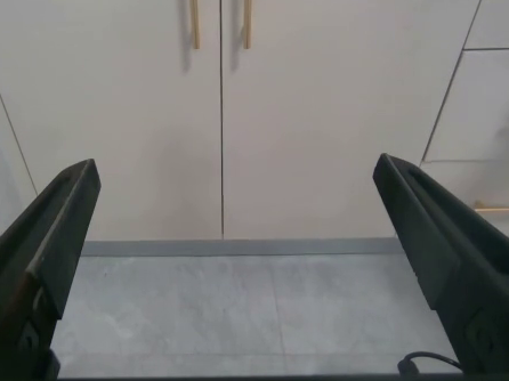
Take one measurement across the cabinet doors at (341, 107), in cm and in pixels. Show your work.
Physical span ≈ 37.8 cm
Edge pixels: (223, 107), (439, 107)
Span in pixels = 439 - 223 = 216 px
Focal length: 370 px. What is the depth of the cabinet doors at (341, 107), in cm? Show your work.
Distance from the camera = focal length × physical span / span in pixels = 370 × 37.8 / 216 = 64.7 cm
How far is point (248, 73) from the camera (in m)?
0.604
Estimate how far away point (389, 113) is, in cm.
64.4
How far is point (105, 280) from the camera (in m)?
0.896
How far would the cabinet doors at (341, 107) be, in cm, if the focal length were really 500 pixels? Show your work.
Distance from the camera = focal length × physical span / span in pixels = 500 × 37.8 / 216 = 87.5 cm
